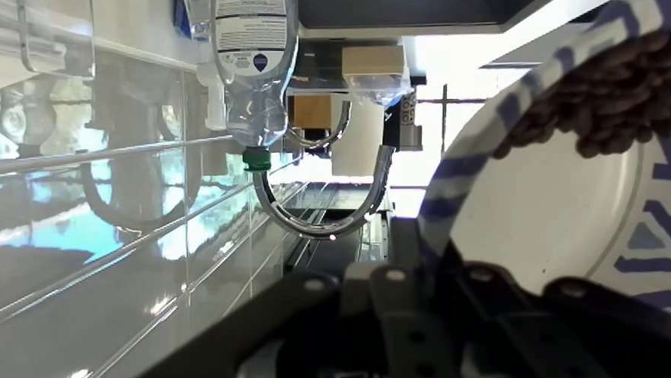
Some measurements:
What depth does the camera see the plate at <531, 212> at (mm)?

Somewhere near 196 mm.

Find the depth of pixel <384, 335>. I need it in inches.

About 3.9 in.

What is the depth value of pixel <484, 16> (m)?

It's about 1.134 m away.

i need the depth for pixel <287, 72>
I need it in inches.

Close to 23.6 in.

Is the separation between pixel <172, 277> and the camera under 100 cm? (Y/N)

Y

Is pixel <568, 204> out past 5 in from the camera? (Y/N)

Y

